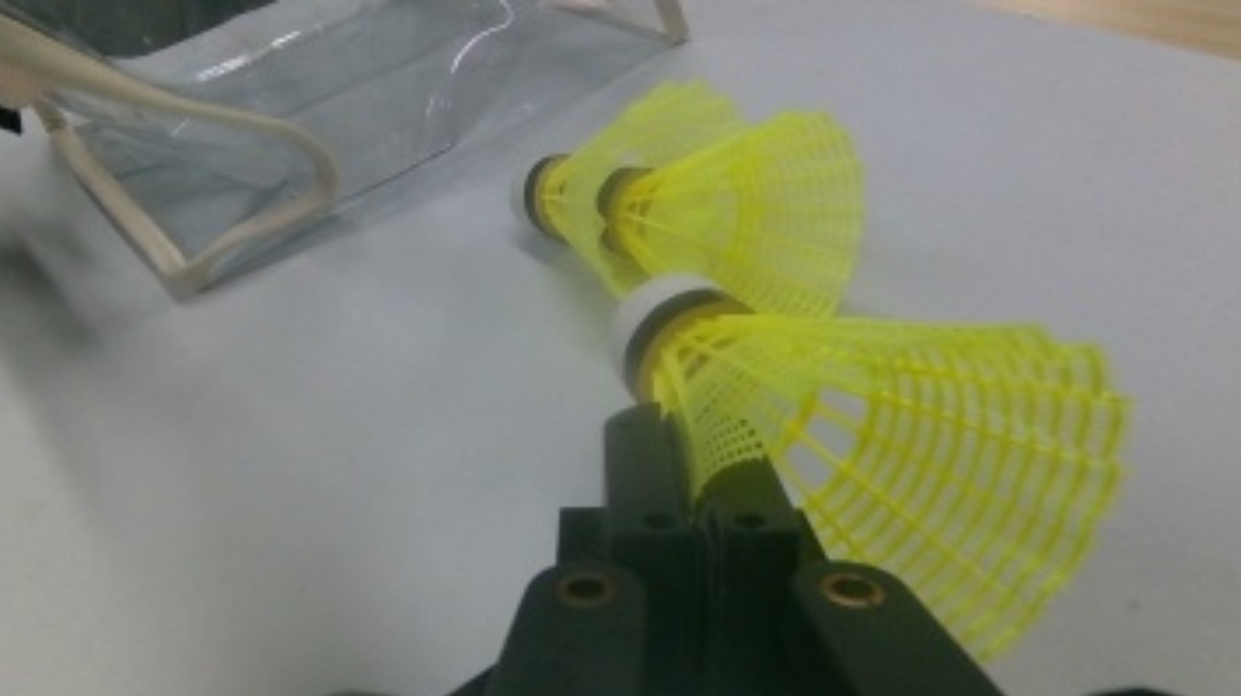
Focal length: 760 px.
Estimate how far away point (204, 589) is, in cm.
18.8
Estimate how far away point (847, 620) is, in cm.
6.6
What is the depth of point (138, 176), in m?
0.339
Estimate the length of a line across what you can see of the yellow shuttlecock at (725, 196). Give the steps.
Physical size ≈ 10.4 cm
Endpoints: (528, 172), (861, 214)
Size in the image = √((861 − 528)² + (214 − 172)²) = 336 px
